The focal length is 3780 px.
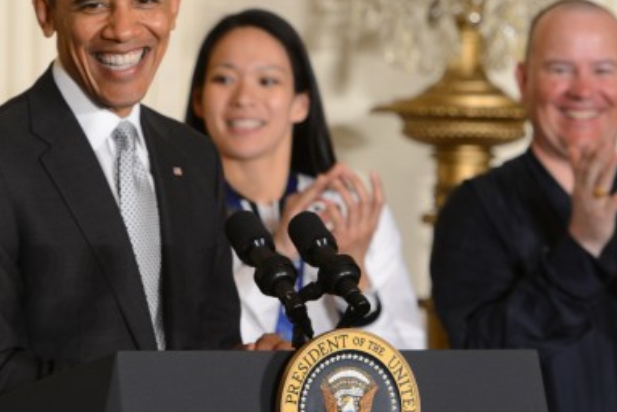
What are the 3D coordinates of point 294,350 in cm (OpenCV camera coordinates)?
(-2, 16, 430)

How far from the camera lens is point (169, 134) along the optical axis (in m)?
5.57

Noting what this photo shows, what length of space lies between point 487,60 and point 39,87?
467 cm

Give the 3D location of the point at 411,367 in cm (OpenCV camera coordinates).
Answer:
(12, 19, 437)

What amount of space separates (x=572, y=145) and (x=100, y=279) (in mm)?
2410

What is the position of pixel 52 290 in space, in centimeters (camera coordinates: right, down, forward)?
(-34, 11, 498)

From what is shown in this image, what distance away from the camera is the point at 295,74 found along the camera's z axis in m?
8.14

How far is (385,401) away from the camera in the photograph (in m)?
4.28

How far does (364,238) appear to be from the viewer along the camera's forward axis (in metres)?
7.66

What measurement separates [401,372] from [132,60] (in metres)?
0.99

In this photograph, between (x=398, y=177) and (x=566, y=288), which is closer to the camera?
(x=566, y=288)

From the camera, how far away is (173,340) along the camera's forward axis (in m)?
5.14

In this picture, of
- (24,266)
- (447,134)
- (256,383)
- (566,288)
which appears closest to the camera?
(256,383)

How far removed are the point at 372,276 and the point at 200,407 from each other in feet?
12.2

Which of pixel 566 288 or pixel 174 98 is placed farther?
pixel 174 98

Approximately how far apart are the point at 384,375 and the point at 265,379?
0.15 metres

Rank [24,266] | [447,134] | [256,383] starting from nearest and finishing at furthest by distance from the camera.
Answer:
[256,383]
[24,266]
[447,134]

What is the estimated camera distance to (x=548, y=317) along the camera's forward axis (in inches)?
273

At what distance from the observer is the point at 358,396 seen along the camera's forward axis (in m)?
4.24

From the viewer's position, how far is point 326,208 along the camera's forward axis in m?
7.68

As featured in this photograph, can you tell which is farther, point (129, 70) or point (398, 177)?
point (398, 177)

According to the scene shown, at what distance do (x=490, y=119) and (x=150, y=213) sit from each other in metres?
4.13

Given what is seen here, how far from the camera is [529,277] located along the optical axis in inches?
281
